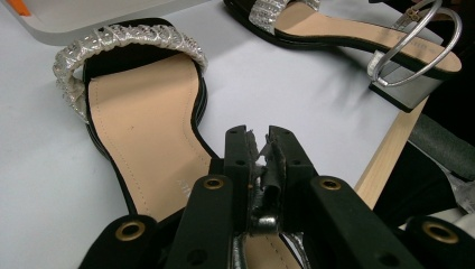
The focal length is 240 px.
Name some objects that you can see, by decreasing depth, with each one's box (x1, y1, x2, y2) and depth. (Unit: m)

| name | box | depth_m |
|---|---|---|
| beige and black sandal | [224, 0, 462, 87] | 0.265 |
| beige and black sandal | [53, 18, 300, 269] | 0.171 |

